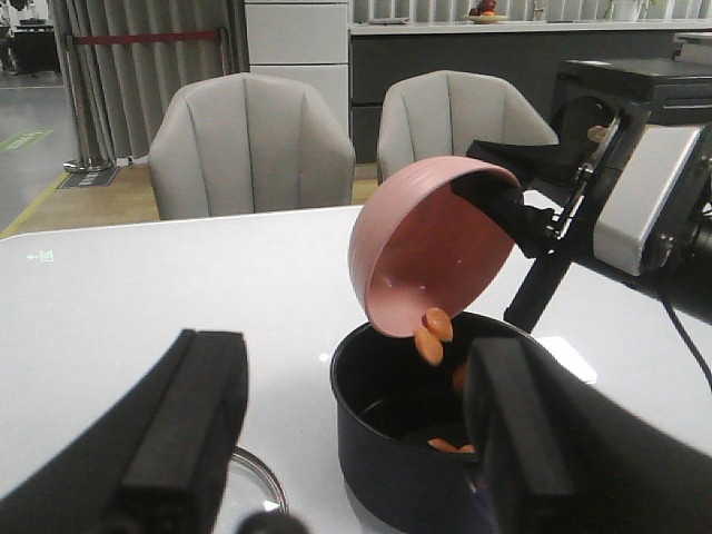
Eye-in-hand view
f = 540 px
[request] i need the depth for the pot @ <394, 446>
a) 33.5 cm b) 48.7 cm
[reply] a)
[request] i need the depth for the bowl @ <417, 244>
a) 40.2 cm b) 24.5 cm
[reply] a)
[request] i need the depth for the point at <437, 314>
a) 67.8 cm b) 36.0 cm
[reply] b)
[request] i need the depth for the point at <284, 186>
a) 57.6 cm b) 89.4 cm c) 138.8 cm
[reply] c)
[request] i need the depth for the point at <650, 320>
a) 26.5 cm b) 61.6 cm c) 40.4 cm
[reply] b)
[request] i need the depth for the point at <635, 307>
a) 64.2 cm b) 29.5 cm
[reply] a)
